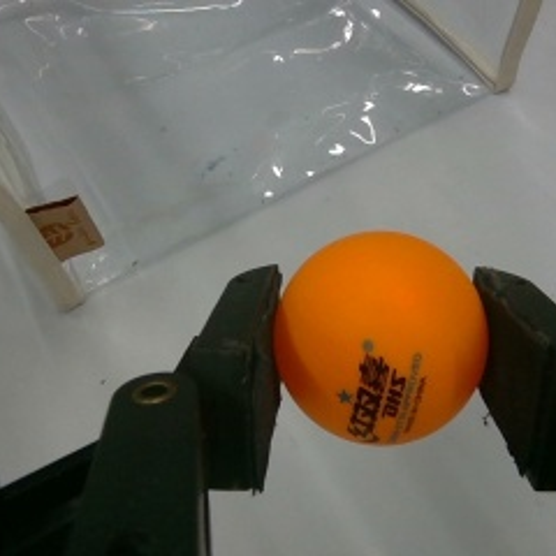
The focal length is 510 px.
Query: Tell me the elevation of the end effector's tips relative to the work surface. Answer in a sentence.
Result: The tips are 9.4 centimeters up.
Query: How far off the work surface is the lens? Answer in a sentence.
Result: It's 19.7 centimeters up.
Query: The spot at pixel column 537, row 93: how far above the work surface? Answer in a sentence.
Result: Its height is 0.0 centimeters.
